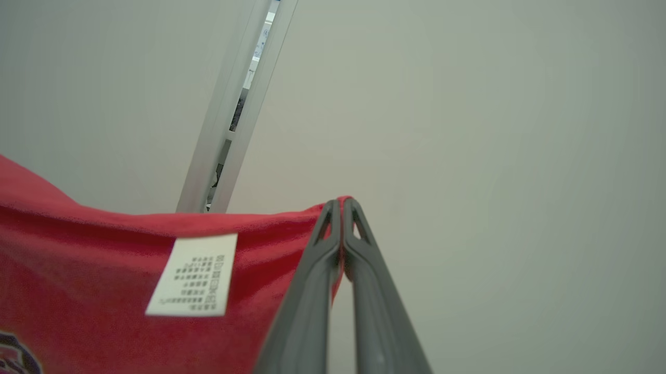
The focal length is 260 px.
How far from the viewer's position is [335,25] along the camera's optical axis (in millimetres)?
444

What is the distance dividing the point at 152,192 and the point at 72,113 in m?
0.213

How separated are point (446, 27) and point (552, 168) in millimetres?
302

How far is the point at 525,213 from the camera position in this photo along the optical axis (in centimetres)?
42.1

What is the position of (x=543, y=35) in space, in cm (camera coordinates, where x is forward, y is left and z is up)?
(43.8, -37.3, 27.0)

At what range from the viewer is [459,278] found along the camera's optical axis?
417 mm

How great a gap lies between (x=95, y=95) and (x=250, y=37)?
295 millimetres

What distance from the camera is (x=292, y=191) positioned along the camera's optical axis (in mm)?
430

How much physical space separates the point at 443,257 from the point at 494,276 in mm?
89

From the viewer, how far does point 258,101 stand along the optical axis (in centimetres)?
44.2

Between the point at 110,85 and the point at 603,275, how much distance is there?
3.010 feet

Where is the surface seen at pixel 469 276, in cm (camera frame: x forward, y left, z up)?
(41.6, -22.3, -14.6)

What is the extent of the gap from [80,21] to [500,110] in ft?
2.530

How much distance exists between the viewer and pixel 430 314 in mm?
416

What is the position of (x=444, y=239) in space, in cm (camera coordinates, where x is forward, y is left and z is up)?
(42.0, -18.2, -8.6)

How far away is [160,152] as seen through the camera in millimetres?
436

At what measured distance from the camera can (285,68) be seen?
443mm

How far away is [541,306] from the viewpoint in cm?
41.2
